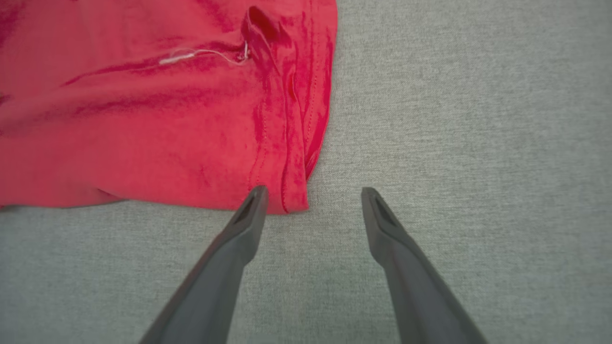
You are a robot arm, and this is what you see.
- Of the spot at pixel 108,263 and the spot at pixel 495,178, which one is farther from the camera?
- the spot at pixel 108,263
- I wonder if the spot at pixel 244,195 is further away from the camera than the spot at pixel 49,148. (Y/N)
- N
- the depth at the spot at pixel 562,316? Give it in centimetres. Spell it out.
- eleven centimetres
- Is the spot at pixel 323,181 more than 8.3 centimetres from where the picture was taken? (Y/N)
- Y
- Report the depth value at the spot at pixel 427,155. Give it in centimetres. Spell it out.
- thirteen centimetres
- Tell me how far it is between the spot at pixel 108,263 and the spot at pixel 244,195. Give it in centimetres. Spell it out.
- eleven centimetres
